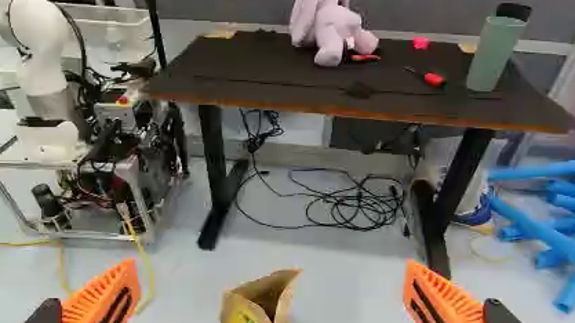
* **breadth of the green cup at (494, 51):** 9 centimeters.
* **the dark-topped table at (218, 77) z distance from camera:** 95 centimeters.
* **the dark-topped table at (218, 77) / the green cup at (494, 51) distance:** 72 centimeters.
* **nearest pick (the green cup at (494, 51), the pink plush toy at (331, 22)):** The green cup.
